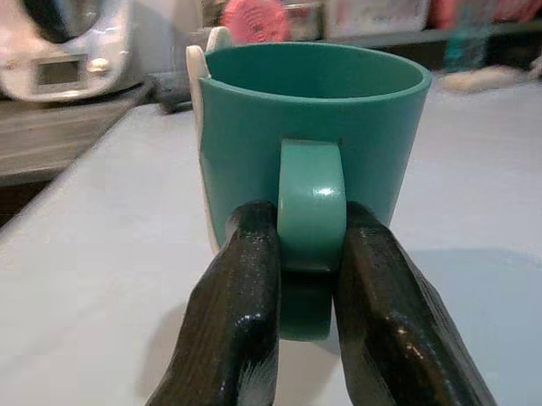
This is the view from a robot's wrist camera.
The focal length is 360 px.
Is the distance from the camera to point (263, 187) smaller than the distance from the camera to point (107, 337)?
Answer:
yep
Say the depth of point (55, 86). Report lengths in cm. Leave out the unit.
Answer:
75.6
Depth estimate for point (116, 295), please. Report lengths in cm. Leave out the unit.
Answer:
21.2
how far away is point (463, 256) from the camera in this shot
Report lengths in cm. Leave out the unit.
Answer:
21.3
